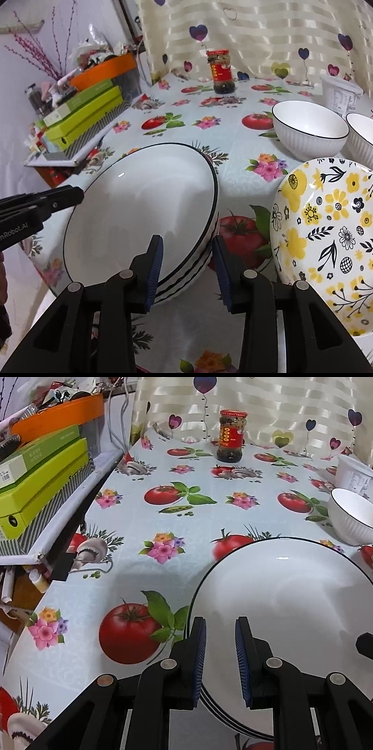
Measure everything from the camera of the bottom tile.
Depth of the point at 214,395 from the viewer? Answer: 444 mm
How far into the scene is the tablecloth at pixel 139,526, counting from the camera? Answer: 306 mm
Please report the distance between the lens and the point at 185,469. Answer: 439 mm
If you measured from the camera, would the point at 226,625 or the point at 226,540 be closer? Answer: The point at 226,625
